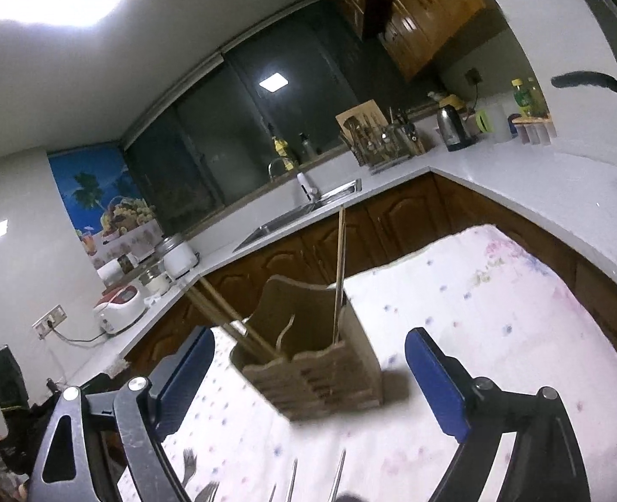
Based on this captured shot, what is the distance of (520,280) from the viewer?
311 millimetres

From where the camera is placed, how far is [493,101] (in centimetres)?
100.8

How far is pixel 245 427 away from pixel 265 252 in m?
1.121

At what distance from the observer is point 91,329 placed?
1.178 meters

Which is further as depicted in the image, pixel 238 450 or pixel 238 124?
pixel 238 124

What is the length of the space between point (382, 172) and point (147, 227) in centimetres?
201.1

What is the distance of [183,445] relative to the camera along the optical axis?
34.0cm

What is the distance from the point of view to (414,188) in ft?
3.853

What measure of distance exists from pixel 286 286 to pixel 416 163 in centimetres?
122.8

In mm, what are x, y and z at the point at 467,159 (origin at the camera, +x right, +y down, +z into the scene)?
(623, -361, 865)

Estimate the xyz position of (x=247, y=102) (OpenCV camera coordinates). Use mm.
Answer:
(-476, -1159, 1809)

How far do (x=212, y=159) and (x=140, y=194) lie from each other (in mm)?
830

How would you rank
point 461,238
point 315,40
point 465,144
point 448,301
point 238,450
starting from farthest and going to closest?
point 315,40 > point 465,144 > point 461,238 > point 448,301 > point 238,450

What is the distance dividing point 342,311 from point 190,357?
205mm

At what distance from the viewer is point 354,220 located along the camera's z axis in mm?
1281

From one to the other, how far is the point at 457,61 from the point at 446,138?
625 mm

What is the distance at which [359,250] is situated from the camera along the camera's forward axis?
52.44 inches

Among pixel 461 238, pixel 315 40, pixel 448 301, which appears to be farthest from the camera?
pixel 315 40

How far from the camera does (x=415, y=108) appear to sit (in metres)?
1.591

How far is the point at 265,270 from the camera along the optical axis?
1.465 m

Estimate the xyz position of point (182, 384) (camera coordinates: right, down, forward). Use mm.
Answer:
(-45, 47, 79)

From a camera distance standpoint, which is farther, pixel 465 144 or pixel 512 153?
pixel 465 144

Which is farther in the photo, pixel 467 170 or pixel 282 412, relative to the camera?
pixel 467 170
